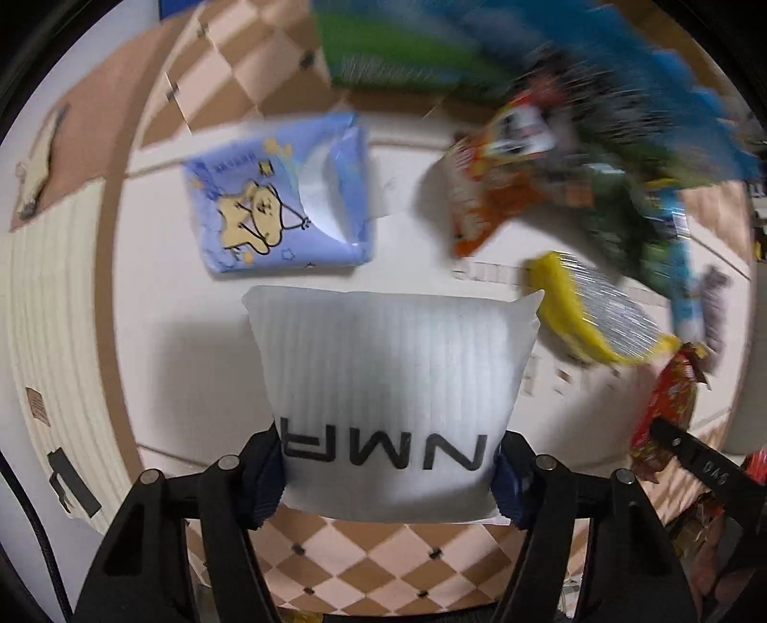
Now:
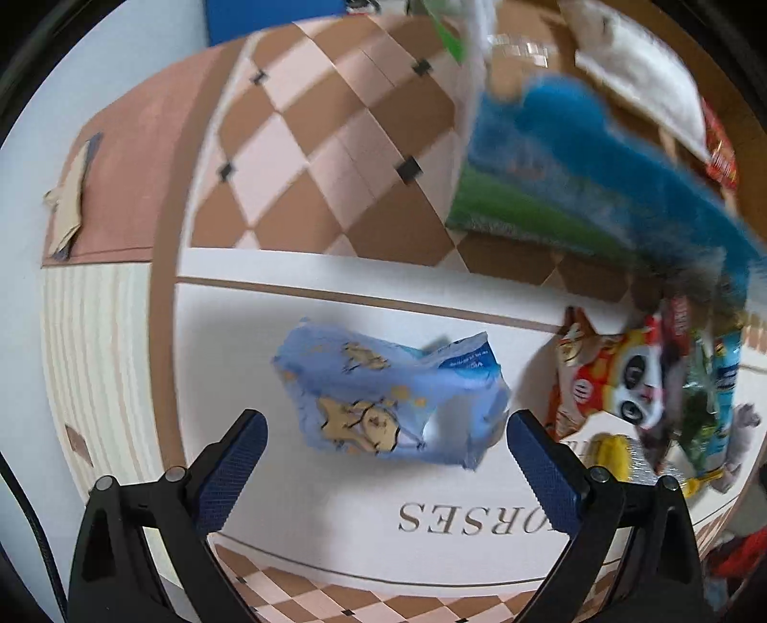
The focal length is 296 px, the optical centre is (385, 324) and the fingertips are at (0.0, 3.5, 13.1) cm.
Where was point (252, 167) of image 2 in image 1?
[192, 86]
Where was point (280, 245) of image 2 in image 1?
[206, 126]
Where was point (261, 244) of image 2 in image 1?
[192, 131]
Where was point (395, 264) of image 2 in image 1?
[293, 114]
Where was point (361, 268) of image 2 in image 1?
[267, 127]
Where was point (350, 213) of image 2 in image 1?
[261, 94]
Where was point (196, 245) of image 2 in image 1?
[145, 145]
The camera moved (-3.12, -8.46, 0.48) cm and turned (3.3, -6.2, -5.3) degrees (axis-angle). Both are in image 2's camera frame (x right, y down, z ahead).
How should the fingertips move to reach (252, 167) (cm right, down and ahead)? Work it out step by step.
Same point in image 1: (192, 86)
Lens distortion: too large to triangulate
Estimated depth: about 14.0 cm
Right of the camera: about -7.6 cm
Down from the camera: about -9.0 cm
Offset = (right, down, depth) - fingertips = (-7.6, -9.0, 14.0) - (0.0, 3.5, 13.1) = (-7.6, -12.5, 0.9) cm
Between the fingers? no
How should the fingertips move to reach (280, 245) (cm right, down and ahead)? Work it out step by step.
Same point in image 1: (206, 126)
Lens distortion: too large to triangulate
Estimated depth: about 14.1 cm
Right of the camera: about -5.4 cm
Down from the camera: about -4.0 cm
Offset = (right, down, depth) - fingertips = (-5.4, -4.0, 14.1) - (0.0, 3.5, 13.1) = (-5.4, -7.5, 1.0) cm
Between the fingers? no
